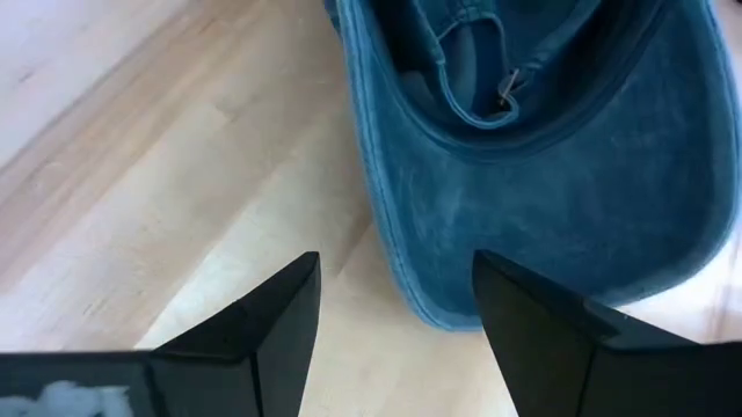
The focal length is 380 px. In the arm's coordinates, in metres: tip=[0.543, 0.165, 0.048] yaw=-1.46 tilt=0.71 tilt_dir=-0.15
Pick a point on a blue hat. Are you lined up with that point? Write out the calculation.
Blue hat: at (547, 119)
Spot straight below the gripper: (366, 290)
Gap right in the image ≈ 0.081 m
Gap up in the image ≈ 0.078 m
Image right, in the arm's axes = (cos(yaw), sin(yaw)) = (cos(-1.46), sin(-1.46)) = (0.111, -0.994)
Image up, in the arm's axes = (-sin(yaw), cos(yaw)) = (0.994, 0.111)
Move = gap right × image right + gap up × image up = 0.081 × (0.111, -0.994) + 0.078 × (0.994, 0.111) = (0.087, -0.072) m
New position = tip + move = (0.543, 0.165) + (0.087, -0.072) = (0.630, 0.093) m
Distance to move = √(0.087² + (-0.072)²) = 0.113 m
Lined up (within 0.02 m)? 0.113 ≥ 0.02, so no
